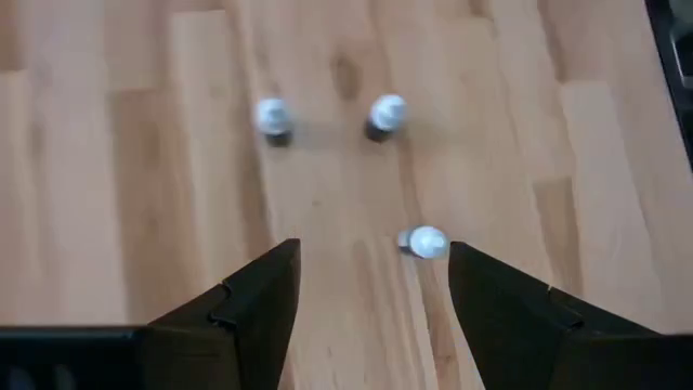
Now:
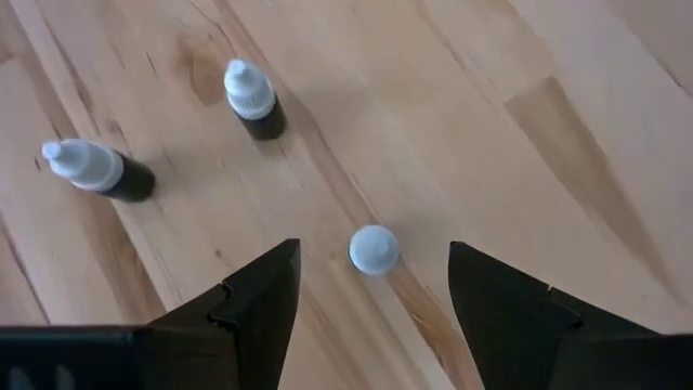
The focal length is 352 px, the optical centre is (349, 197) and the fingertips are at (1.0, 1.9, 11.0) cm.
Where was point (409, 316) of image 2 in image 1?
[423, 305]
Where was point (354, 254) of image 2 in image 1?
[416, 240]
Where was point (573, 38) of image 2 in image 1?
[594, 157]
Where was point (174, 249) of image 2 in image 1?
[288, 190]
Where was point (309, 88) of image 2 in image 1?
[414, 118]
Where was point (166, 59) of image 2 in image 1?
[326, 55]
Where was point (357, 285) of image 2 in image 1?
[397, 260]
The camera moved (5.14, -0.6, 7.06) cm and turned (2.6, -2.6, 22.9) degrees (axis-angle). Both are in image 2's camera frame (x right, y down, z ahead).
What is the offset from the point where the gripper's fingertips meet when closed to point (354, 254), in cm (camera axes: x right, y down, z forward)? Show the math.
In image 1: (416, 240)
Lens distortion: small
With the camera's turn undone = (416, 240) rotated by (-2.6, 2.6, -22.9) degrees = (448, 223)
Shift in x = 448 - 354 = 94 px
Pixels from centre = 448 - 349 = 99 px
Depth = (focal length × move right - pixels from centre × move ahead) / shift = (352 × 5.14 - 99 × 7.06) / 94 = (1809.28 - 698.94) / 94 = 1110.34 / 94 = 11.8 cm
Right of the camera = (x - centre x) × depth / focal length = (354 - 349) × 11.8 / 352 = 0.2 cm
Down from the camera = (y - centre y) × depth / focal length = (254 - 197) × 11.8 / 352 = 1.9 cm
From the fingertips = (right, down, depth) - fingertips = (0.2, 1.9, 11.8) - (1.0, 1.9, 11.0) = (-0.8, 0.0, 0.8) cm
Is that point where the fingertips would close? maybe
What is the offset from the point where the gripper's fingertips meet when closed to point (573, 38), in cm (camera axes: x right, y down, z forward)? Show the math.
In image 1: (594, 157)
Lens distortion: small
With the camera's turn undone = (594, 157) rotated by (-2.6, 2.6, -22.9) degrees = (582, 75)
Shift in y = 75 - 38 = 37 px
Pixels from centre = 75 - 197 = -122 px
Depth = (focal length × move down - pixels from centre × move ahead) / shift = (352 × (-0.6) - (-122) × 7.06) / 37 = (-211.2 - (-861.32)) / 37 = 650.12 / 37 = 17.6 cm
Right of the camera ≈ 11.4 cm
Down from the camera ≈ -8.1 cm
From the fingertips = (right, down, depth) - fingertips = (11.4, -8.1, 17.6) - (1.0, 1.9, 11.0) = (10.4, -10.0, 6.6) cm
Is that point where the fingertips would close? no
